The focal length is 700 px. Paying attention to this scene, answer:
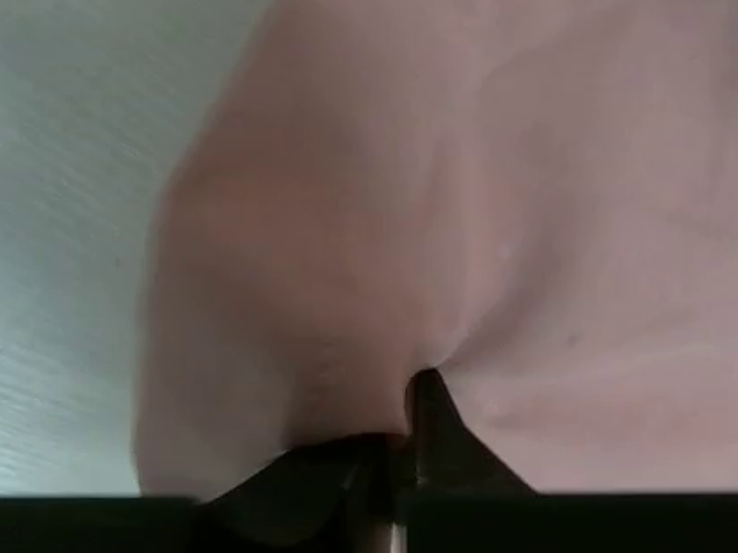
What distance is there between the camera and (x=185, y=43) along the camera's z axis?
3.85 inches

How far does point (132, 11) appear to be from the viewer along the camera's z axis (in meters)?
0.10

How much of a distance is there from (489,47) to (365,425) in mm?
62

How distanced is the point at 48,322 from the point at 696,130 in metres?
0.12

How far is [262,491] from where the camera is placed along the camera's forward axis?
8.3 cm

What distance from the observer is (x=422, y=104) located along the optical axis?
111 mm

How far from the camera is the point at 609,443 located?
16.0 cm

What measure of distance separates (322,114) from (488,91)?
0.089 feet

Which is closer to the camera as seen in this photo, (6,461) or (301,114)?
(301,114)

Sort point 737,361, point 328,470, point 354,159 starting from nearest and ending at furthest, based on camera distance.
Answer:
point 328,470 < point 354,159 < point 737,361

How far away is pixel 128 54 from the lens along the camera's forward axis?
0.323 feet

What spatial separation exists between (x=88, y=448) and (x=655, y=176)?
0.13m

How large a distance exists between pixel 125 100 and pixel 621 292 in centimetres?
9.2

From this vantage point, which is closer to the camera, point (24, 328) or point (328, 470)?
point (328, 470)

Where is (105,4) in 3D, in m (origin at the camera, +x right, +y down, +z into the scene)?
(-0.034, -0.035, 0.094)

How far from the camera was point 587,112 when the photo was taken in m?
0.12

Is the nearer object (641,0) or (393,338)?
(641,0)

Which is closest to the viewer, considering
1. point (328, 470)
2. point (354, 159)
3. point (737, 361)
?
point (328, 470)

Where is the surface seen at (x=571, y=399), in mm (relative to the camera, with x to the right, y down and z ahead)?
(45, 27, 150)

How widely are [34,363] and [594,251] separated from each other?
0.354 ft

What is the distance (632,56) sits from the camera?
0.11 m

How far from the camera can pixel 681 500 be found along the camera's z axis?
3.3 centimetres

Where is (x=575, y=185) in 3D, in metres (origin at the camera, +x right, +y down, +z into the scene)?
(0.036, -0.016, 0.121)
